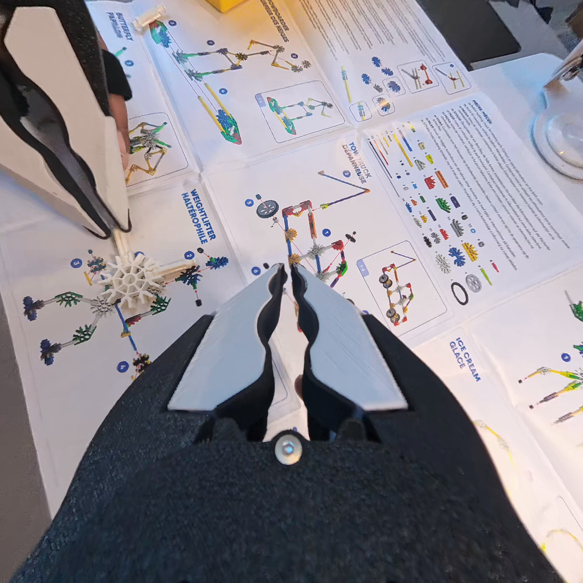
How much further away from here is point (488, 220) than point (35, 88)? Use a full sentence.

Taking point (35, 88) as the reference, point (488, 220) is farther away by 9.8cm.

How much further away from here is point (368, 223) than point (51, 6)? Use a full sentence.

Taking point (51, 6) as the reference, point (368, 223) is farther away by 9.2cm.

How much further away from here is point (254, 170) than point (73, 17)? Use a full sentence.

Taking point (73, 17) as the reference, point (254, 170) is farther away by 8.6cm.

depth from camera for point (117, 216)
Use a full sentence.

Point (117, 216) appears at a camera distance of 15.5cm.

